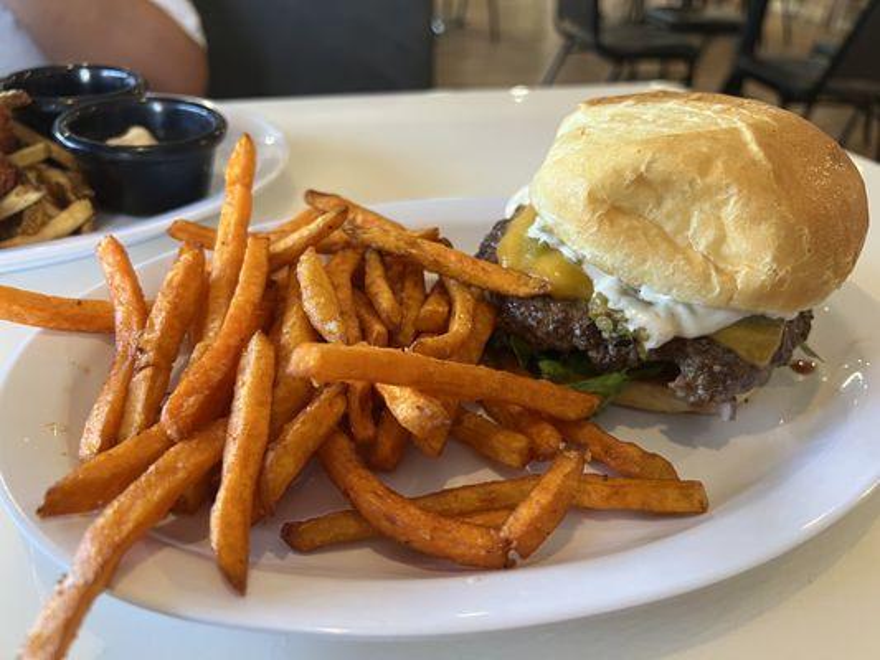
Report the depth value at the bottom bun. 41.2 centimeters
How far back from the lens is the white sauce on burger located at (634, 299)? 40.0 centimeters
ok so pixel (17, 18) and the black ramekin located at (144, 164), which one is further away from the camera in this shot Pixel (17, 18)
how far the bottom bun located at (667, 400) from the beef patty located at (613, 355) 2.5 centimeters
